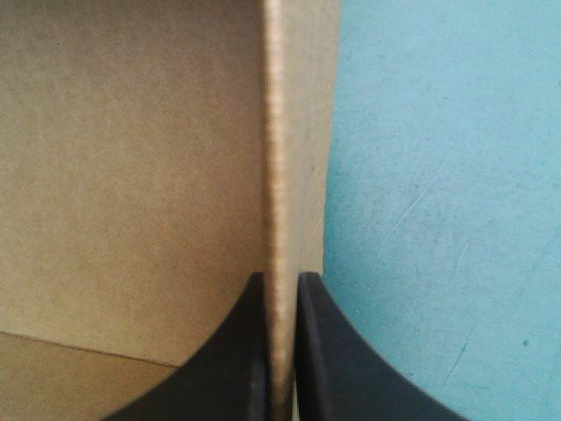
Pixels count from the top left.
**How far is pixel (542, 142) from where the picture was taken? Answer in inches. Just the number.**
11.3

**Tell me how far into the scene pixel (69, 153) sits, measured from the camera. Answer in inches. Just the number.**
7.1

**Depth reading at pixel (456, 209)? Answer in inches. Just the number.**
11.4

**What distance separates pixel (275, 365) from the camera? Answer in inches. Just the number.**
3.6

